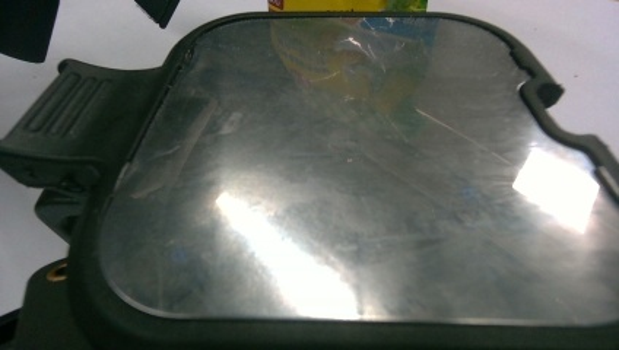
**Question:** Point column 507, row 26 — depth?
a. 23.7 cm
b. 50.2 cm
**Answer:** a.

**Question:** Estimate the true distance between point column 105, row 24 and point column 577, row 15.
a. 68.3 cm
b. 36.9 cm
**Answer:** b.

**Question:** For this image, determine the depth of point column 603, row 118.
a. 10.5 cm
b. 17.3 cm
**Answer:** b.

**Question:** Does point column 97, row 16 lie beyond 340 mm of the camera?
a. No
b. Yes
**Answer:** a.

